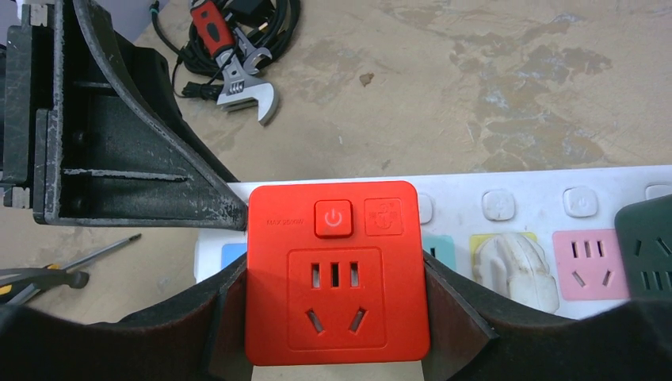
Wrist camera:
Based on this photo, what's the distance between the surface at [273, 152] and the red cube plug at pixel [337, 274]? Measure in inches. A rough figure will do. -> Around 10 in.
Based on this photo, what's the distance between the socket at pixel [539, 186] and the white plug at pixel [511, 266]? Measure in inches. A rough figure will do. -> Around 2 in.
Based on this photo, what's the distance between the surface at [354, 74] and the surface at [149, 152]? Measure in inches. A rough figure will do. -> Around 9 in.
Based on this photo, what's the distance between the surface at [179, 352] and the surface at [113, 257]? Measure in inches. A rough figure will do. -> Around 14 in.
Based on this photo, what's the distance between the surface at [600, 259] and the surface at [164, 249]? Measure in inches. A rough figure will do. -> Around 14 in.
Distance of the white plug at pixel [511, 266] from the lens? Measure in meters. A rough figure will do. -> Around 0.15 m.
